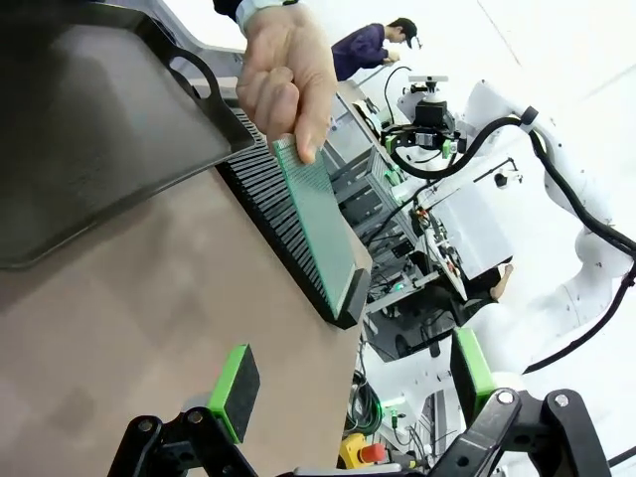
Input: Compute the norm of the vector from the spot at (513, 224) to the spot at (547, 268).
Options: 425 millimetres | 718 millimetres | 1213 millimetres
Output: 718 millimetres
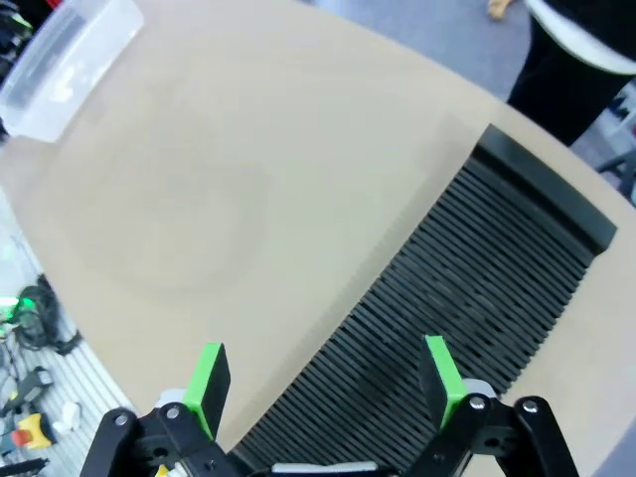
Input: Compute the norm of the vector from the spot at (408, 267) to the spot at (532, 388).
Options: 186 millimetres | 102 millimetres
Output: 186 millimetres
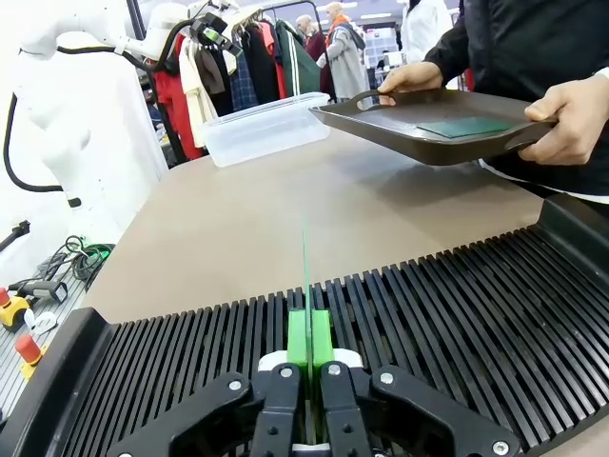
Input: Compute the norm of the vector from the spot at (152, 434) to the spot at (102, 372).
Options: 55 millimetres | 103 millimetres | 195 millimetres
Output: 195 millimetres
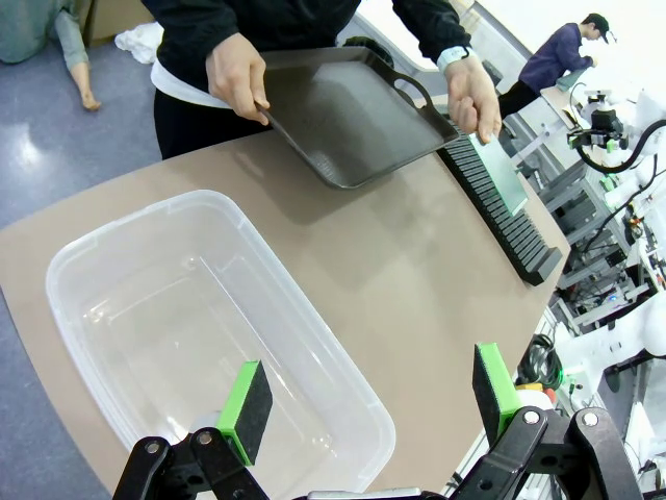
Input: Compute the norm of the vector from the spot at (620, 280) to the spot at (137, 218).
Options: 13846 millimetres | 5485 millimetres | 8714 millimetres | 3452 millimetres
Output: 3452 millimetres
